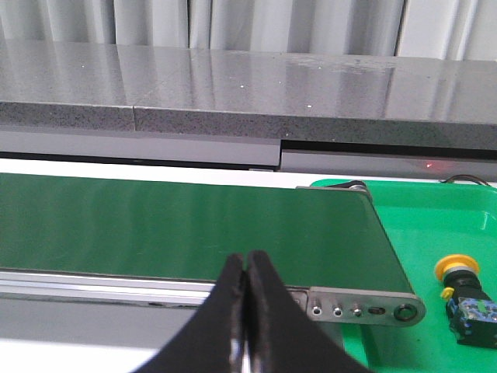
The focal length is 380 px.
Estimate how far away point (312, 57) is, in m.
1.001
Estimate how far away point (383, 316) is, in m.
0.270
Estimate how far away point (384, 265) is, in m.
0.294
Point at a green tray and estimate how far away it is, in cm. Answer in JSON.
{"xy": [403, 210], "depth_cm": 50.1}
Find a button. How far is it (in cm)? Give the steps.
Position in the image: (466, 291)
Opposite edges: (456, 254), (481, 346)
Apparent size = sqrt((481 - 456)^2 + (346 - 254)^2) = 95 px
Physical size ≈ 8.2 cm
Depth = focal length * physical size / apparent size = 380 * 8.2 / 95 = 32.8 cm
